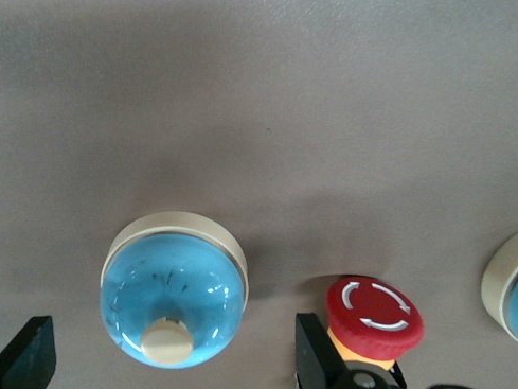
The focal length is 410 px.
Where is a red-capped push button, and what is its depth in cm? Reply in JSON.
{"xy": [374, 321], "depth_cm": 16.0}
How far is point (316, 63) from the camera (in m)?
0.151
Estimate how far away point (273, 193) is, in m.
0.172
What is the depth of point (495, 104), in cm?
15.5
